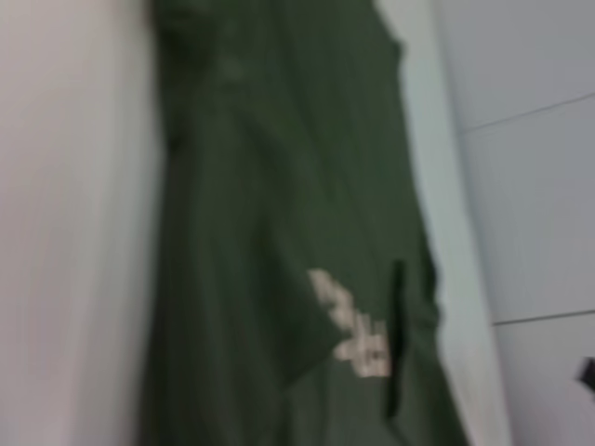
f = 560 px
The z-distance from the camera to point column 293, row 395 is 12 inches.
The z-distance from the camera to point column 151, row 50 is 11 inches.
The z-distance from the camera to point column 461, row 347 is 29 inches.
The z-distance from the camera to point column 493, row 342 is 38 inches.
The z-distance from the camera to point column 208, row 421 is 9 inches.
The z-distance from the camera to point column 361, row 427 is 15 inches.
The z-distance from the camera to point column 196, row 32 is 11 inches.
